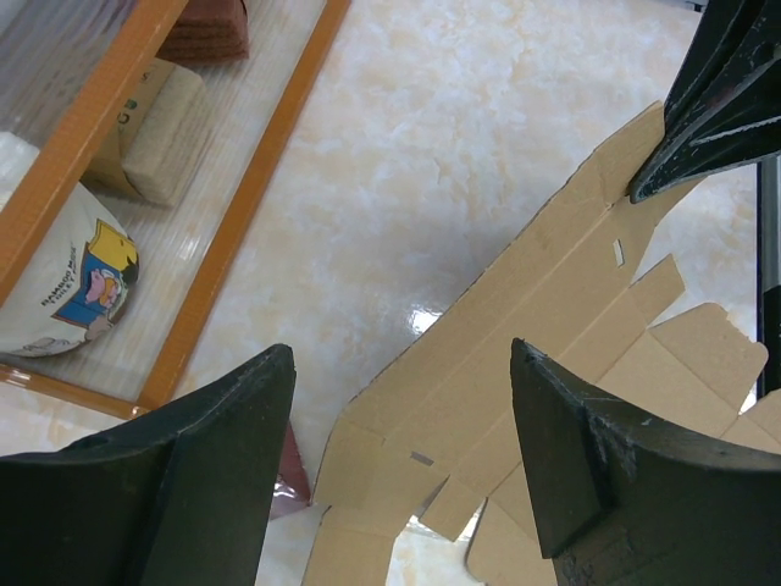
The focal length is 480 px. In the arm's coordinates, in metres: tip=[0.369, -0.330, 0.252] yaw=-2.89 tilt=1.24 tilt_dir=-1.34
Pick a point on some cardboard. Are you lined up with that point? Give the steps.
Cardboard: at (435, 415)
Going straight down, the gripper lands at: (393, 402)
Gap right in the picture ≈ 0.024 m
Gap up in the picture ≈ -0.002 m
Picture right, in the arm's axes = (cos(yaw), sin(yaw)) = (cos(-2.89), sin(-2.89)) = (-0.969, -0.249)
Picture up, in the arm's axes = (-sin(yaw), cos(yaw)) = (0.249, -0.969)
Move = gap right × picture right + gap up × picture up = 0.024 × (-0.969, -0.249) + (-0.002) × (0.249, -0.969) = (-0.024, -0.004) m
New position = tip + move = (0.369, -0.330) + (-0.024, -0.004) = (0.345, -0.334) m
Length of the move = √((-0.024)² + (-0.004)²) = 0.024 m
Lined up (within 0.02 m)? 0.024 ≥ 0.02, so no
